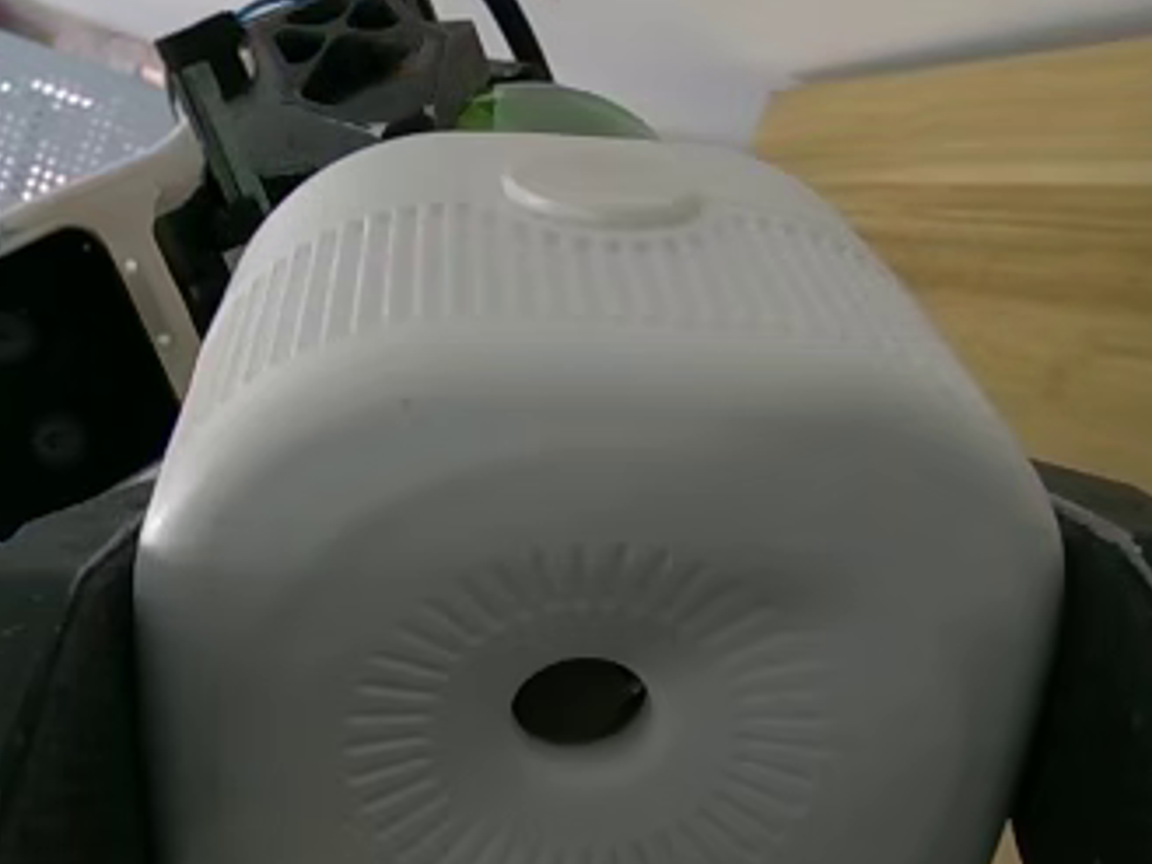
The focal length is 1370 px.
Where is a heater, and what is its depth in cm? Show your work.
Location: (607, 666)
Opposite edges: (138, 626), (1052, 626)
Span in pixels = 1052 - 138 = 914 px
Actual span ≈ 5.5 cm
Distance = focal length · actual span / span in pixels = 1370 · 5.5 / 914 = 8.2 cm
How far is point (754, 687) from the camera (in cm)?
8.4
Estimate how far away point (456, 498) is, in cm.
7.6
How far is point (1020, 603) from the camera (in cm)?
8.1
